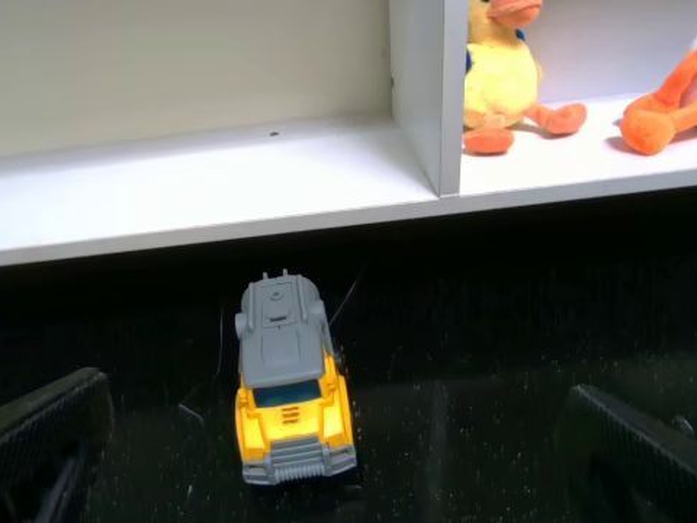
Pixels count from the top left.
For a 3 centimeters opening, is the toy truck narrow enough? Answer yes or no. No
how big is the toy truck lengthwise Approximately 10.9 centimeters
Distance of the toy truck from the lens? Approximately 22.3 centimeters
